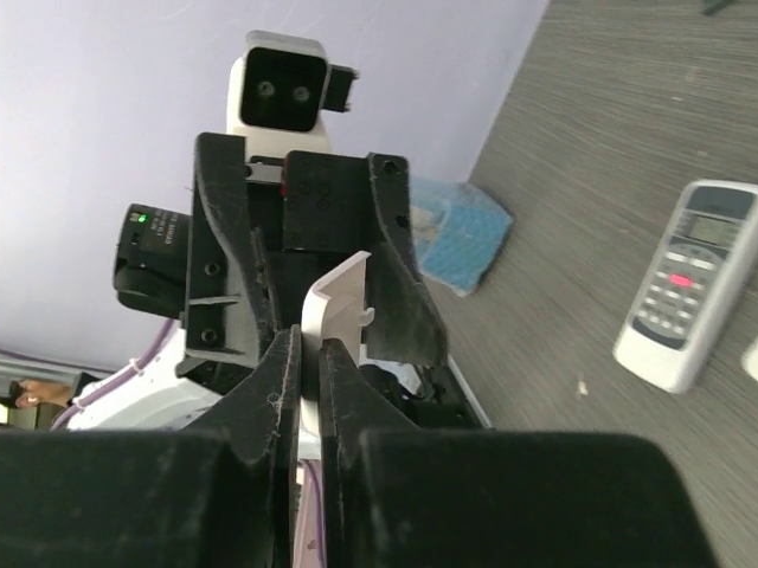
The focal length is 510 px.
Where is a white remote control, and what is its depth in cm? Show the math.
Pixel: (727, 212)
Opposite edges: (644, 378), (741, 184)
Apparent size = √((741 - 644)² + (378 - 184)²) = 217 px
Real size ≈ 13.2 cm
Distance = focal length · real size / apparent size = 510 · 13.2 / 217 = 31.0 cm
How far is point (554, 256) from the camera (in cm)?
46.6
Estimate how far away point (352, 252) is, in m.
0.25
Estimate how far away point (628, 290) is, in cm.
38.2
